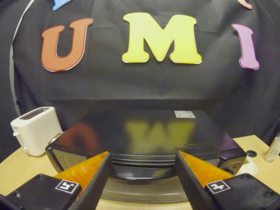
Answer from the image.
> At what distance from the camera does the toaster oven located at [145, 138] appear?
The distance between the camera and the toaster oven located at [145, 138] comes out to 21.2 cm.
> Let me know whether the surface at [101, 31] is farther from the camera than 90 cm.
no
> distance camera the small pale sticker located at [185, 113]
The camera depth at the small pale sticker located at [185, 113] is 32.2 cm.
